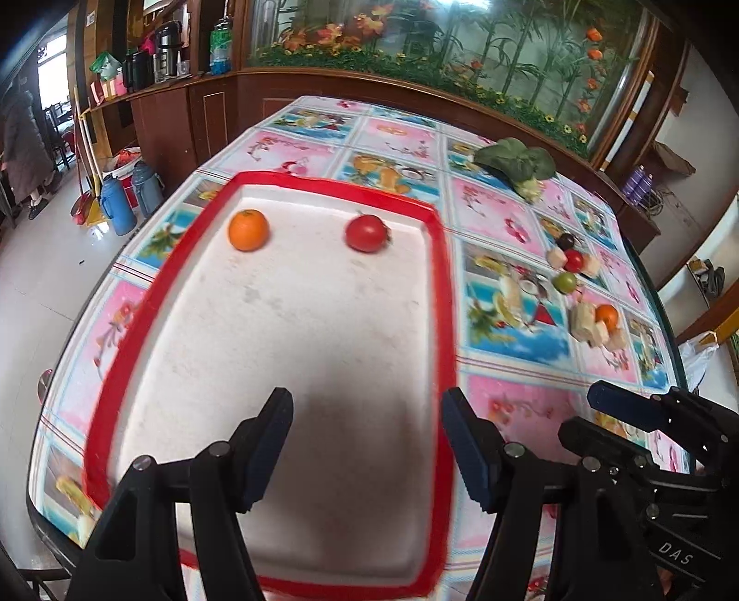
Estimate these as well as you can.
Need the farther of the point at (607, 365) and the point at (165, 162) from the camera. the point at (165, 162)
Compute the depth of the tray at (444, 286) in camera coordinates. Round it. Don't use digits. twenty centimetres
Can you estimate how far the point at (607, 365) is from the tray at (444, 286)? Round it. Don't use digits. twenty-three centimetres
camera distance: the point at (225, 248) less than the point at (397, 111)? yep
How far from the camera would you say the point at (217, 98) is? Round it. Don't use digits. eighty-seven centimetres
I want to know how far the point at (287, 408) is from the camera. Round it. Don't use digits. ten centimetres
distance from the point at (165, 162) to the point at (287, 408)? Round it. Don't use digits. one hundred sixty-five centimetres
